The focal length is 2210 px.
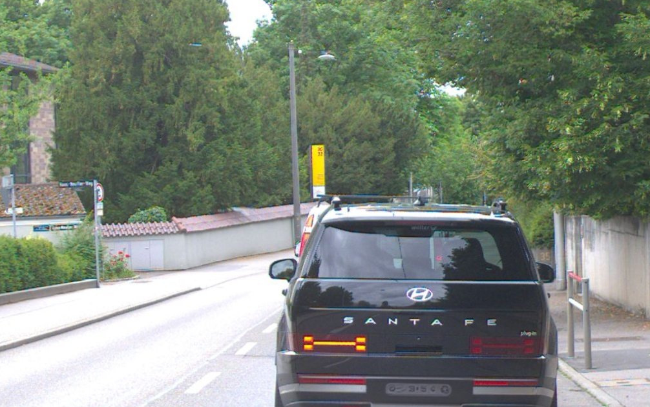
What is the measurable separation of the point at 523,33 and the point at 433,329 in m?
19.9

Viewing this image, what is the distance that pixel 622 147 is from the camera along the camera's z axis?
3244cm

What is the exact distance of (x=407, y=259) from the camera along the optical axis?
15724 mm

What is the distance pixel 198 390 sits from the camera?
21.1 metres

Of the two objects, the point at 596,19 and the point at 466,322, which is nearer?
the point at 466,322

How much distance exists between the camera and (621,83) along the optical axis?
32654mm

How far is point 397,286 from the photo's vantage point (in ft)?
45.0

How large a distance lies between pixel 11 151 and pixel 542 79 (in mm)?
44963

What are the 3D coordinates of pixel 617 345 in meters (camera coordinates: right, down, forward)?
(3.71, 1.79, 28.05)

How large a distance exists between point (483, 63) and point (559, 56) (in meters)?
3.44

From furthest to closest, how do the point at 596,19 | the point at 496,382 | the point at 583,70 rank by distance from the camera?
1. the point at 583,70
2. the point at 596,19
3. the point at 496,382

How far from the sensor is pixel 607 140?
3226cm

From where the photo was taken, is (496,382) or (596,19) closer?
(496,382)

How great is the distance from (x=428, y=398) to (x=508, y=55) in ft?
67.8

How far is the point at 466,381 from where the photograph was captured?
13.7m

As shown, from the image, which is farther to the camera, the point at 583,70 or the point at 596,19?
the point at 583,70

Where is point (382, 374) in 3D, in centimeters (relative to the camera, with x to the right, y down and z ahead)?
(36, 105, 1369)

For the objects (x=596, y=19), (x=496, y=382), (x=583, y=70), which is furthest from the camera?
(x=583, y=70)

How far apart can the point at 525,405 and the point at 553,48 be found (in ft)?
63.8

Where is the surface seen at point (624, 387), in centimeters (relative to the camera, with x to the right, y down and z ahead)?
(291, 178, 2148)

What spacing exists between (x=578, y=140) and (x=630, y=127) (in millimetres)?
797

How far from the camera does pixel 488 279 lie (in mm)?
13881

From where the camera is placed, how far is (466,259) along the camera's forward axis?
15.8 metres
